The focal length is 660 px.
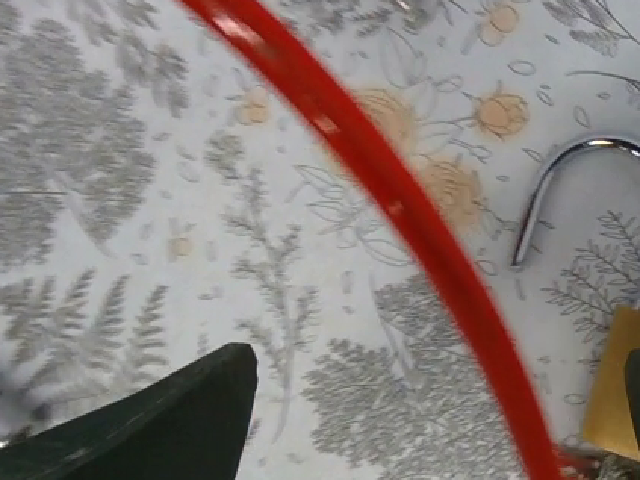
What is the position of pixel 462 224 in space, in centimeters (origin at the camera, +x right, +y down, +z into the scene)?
(5.6, -0.6, 25.2)

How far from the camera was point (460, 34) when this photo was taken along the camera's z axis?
0.850 ft

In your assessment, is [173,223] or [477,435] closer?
[477,435]

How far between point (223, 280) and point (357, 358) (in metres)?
0.068

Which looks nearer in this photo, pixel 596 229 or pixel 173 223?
pixel 596 229

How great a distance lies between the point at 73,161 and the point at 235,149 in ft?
0.263

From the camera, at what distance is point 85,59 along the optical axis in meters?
0.325

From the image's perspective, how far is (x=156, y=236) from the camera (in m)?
0.302

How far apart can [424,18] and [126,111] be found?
13.9 centimetres

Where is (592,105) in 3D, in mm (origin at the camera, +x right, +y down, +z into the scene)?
(103, -52, 237)

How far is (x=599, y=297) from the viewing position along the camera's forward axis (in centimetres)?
22.9

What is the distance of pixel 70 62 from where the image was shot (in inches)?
12.91

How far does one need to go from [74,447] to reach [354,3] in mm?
228

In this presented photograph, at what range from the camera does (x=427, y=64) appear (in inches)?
10.36

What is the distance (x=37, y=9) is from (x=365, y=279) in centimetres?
20.4

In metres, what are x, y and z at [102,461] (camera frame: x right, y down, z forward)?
(-0.028, 0.029, 0.090)

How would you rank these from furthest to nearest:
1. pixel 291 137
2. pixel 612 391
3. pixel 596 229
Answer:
pixel 291 137, pixel 596 229, pixel 612 391

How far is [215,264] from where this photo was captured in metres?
0.290

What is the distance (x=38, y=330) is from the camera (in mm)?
321

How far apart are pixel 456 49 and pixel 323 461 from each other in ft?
0.569

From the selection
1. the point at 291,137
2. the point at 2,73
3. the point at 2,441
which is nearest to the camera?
the point at 291,137

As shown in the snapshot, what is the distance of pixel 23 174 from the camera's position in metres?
0.332
